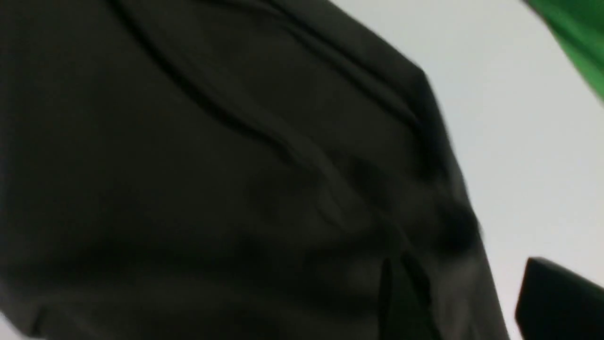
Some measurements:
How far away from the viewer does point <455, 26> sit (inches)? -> 11
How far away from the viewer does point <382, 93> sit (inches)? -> 11
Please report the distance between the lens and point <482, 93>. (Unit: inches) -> 11
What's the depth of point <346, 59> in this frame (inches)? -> 11
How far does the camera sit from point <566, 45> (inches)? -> 12
